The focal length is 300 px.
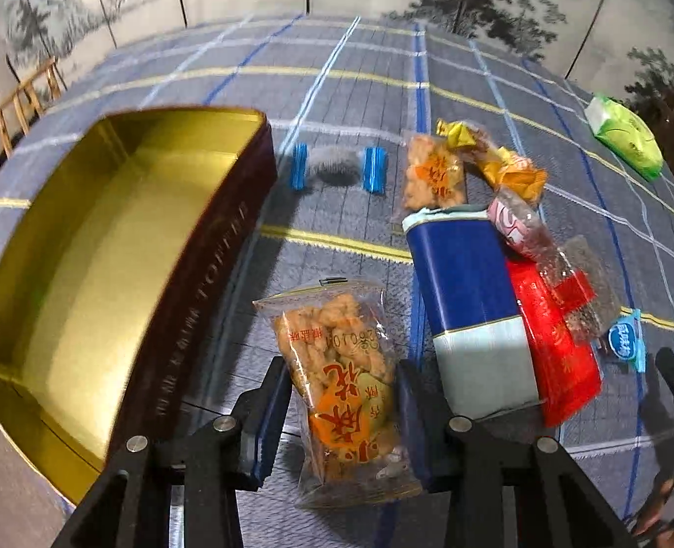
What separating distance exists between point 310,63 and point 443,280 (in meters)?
0.303

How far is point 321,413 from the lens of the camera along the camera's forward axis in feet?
0.316

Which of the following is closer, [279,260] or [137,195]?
[279,260]

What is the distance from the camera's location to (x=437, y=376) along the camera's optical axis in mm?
147

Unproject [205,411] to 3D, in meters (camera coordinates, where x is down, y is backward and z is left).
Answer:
(0.070, -0.135, 0.069)

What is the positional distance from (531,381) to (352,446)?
0.348ft

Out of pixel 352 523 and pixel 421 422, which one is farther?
pixel 352 523

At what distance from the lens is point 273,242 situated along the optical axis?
0.181 m

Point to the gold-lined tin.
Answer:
[75,270]

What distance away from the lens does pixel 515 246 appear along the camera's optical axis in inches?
6.02

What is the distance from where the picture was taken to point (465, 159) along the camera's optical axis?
0.661 feet

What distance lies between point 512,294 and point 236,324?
154 millimetres

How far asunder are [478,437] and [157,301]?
4.79 inches

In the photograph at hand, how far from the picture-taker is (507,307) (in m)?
0.145

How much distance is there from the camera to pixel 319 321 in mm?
110

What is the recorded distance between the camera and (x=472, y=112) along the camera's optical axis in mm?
261

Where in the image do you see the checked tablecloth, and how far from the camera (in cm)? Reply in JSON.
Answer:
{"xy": [346, 103], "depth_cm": 25.1}

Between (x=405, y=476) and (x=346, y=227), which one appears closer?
(x=405, y=476)

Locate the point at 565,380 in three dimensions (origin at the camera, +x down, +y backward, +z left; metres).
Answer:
(0.061, -0.133, -0.134)
